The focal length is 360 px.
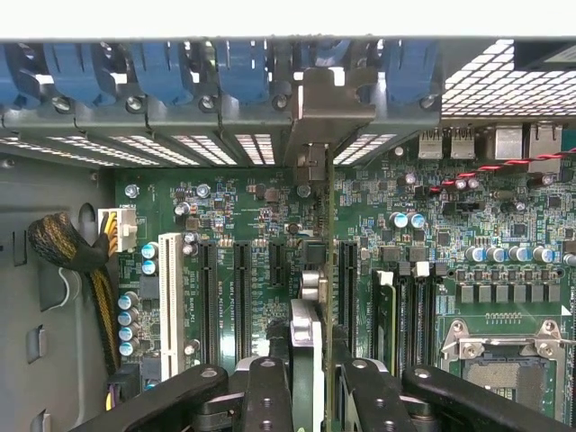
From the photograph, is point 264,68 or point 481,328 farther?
point 481,328

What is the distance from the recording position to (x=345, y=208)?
0.208 meters

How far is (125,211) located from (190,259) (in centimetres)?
4.4

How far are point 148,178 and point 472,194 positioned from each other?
190 millimetres

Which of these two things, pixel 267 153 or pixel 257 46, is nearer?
pixel 257 46

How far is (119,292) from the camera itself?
20.7 centimetres

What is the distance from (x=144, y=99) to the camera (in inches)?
3.79

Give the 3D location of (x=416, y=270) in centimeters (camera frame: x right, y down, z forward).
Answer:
(7.0, 2.7, 19.3)

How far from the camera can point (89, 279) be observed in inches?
7.38

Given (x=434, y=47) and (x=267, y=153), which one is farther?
(x=267, y=153)

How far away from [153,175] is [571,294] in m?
0.259

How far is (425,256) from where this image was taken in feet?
0.678

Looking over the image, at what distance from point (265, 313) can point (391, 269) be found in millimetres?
79

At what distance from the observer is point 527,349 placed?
8.28 inches

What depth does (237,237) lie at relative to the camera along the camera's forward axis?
20.8cm

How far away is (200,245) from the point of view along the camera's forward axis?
20.5cm

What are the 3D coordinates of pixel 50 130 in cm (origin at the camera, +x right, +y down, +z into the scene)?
(-6.9, -2.6, 10.2)

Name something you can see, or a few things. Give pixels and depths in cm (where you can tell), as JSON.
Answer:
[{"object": "CPU socket", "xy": [504, 364], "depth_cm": 21.0}, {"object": "green motherboard", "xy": [504, 225], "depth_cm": 20.9}, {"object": "gpu", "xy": [307, 337]}]
